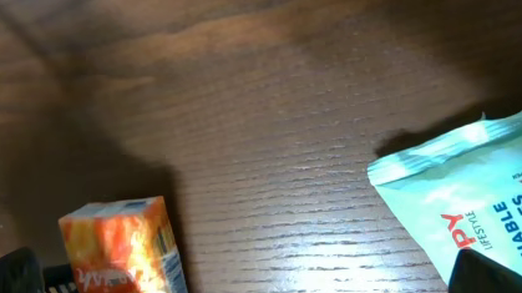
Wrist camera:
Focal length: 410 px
Prompt: Which side should I shove the orange box at (118, 243) from, right or left, so it slides out of the frame across the more distant side edge?
A. left B. right
Response: A

Prompt: Scanning the image from right to left, would you reach the wipes pack at (517, 188) after or before the gripper?
A. after B. before
Response: B

